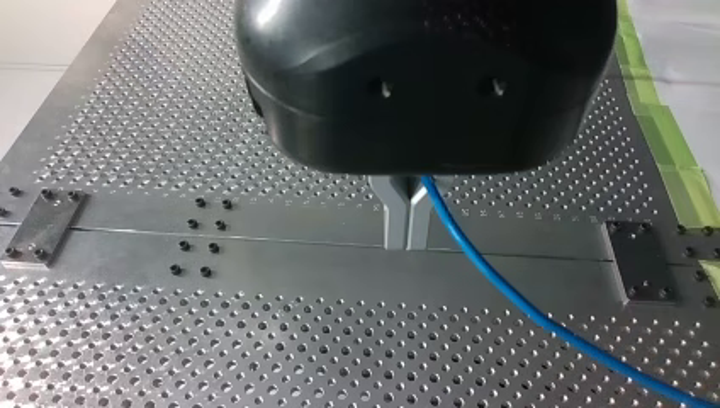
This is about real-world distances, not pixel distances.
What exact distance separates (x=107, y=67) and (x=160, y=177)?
25.0 cm

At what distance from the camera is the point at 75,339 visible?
0.474 meters

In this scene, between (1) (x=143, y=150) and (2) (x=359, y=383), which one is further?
(1) (x=143, y=150)

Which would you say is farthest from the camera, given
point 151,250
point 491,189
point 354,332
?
point 491,189

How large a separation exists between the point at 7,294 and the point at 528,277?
20.21 inches

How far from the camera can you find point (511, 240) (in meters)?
0.553

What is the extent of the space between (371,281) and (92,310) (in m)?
0.267

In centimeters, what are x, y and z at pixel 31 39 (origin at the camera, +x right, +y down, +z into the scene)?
(-82.2, -44.3, 126.8)

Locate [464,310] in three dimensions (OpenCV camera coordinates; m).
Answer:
(0.096, 0.088, 0.502)

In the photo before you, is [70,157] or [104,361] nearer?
[104,361]

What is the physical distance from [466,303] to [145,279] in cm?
31.8

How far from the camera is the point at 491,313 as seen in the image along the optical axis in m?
0.496

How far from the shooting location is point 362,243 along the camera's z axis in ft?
1.792

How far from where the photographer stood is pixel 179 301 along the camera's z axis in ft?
1.639

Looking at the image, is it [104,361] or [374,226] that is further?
[374,226]

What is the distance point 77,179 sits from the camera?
600 mm

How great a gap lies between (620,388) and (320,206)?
342mm

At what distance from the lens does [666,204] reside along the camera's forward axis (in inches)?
23.11

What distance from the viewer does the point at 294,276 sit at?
0.519m

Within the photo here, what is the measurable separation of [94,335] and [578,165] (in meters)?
0.555

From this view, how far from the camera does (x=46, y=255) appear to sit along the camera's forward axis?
1.723 ft

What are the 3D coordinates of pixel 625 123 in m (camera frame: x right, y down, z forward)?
(0.339, -0.126, 0.676)

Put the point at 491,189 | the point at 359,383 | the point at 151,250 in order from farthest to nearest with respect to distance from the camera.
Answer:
1. the point at 491,189
2. the point at 151,250
3. the point at 359,383
